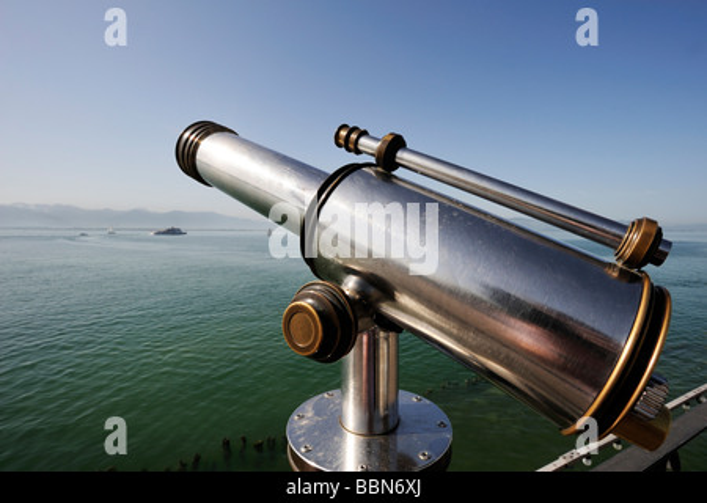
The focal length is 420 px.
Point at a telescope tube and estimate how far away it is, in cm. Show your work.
Pixel: (473, 288)
Edge pixels: (181, 137), (662, 387)
Apparent size = √((662 - 181)² + (387 - 137)²) = 542 px
Actual size ≈ 58.6 cm
Distance from the camera = focal length × actual size / apparent size = 420 × 58.6 / 542 = 45.4 cm
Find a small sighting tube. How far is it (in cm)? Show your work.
Pixel: (511, 197)
Edge pixels: (335, 134), (665, 257)
Apparent size = √((665 - 335)² + (257 - 134)²) = 352 px
Actual size ≈ 45.6 cm
Distance from the camera = focal length × actual size / apparent size = 420 × 45.6 / 352 = 54.4 cm
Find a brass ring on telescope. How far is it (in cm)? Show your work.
Pixel: (632, 363)
Edge pixels: (599, 436), (663, 290)
Apparent size = √((663 - 599)² + (436 - 290)²) = 159 px
Actual size ≈ 15.1 cm
Distance from the camera = focal length × actual size / apparent size = 420 × 15.1 / 159 = 39.9 cm
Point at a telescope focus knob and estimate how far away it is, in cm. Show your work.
Pixel: (319, 323)
Edge pixels: (311, 283), (327, 362)
Apparent size = √((327 - 311)² + (362 - 283)²) = 81 px
Actual size ≈ 9.9 cm
Distance from the camera = focal length × actual size / apparent size = 420 × 9.9 / 81 = 51.3 cm
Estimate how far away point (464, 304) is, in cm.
46.1
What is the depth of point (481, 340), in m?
0.456
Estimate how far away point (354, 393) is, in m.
0.573
